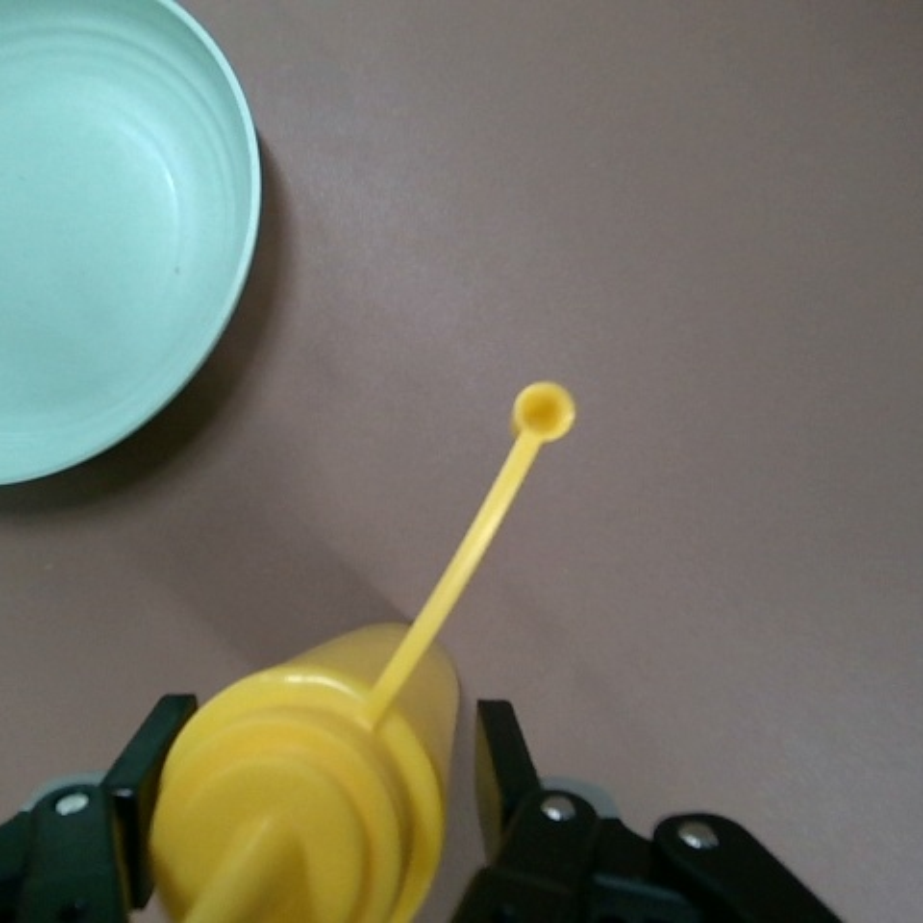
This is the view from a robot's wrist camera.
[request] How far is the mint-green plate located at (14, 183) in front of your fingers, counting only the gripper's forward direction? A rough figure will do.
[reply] About 15 centimeters.
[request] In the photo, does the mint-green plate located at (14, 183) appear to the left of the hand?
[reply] yes
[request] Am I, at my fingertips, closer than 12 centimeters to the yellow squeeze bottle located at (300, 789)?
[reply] yes
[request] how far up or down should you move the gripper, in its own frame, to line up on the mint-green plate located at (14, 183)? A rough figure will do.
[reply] Up 15 centimeters.
